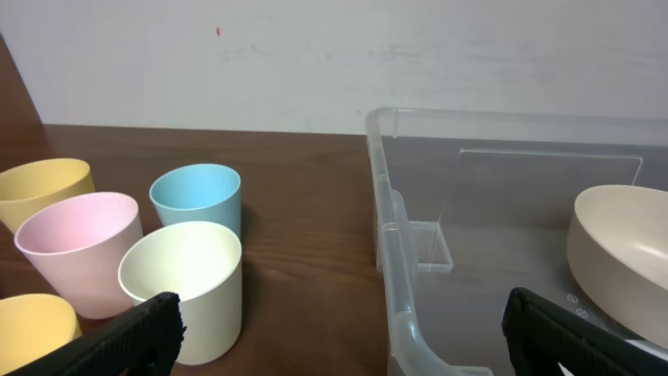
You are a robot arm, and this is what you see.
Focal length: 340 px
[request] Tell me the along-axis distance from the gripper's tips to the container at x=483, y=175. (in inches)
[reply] about 9.9in
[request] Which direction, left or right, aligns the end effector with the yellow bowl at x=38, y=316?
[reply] left
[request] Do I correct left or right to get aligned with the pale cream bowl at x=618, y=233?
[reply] right
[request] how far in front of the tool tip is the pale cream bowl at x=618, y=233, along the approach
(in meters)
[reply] about 0.206m
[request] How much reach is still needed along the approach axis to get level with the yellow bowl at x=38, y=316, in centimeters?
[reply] about 7.5cm
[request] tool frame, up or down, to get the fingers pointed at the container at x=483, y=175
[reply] down
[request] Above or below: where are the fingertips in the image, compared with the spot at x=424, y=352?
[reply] above
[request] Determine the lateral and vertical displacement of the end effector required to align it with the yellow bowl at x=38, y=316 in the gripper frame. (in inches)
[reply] 7.0in to the left; 3.3in down
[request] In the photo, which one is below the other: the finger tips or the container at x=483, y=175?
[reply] the finger tips
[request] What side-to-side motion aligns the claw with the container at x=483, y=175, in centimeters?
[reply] 15.3cm to the right
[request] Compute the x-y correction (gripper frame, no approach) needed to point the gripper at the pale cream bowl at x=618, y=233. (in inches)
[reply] 10.9in to the right; 4.4in down
